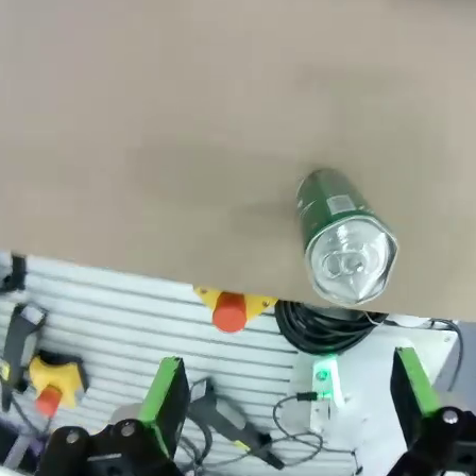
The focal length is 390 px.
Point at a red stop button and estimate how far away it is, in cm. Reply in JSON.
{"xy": [228, 312], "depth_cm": 36.8}
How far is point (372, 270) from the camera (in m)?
0.195
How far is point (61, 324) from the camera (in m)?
0.509
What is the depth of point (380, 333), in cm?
47.4
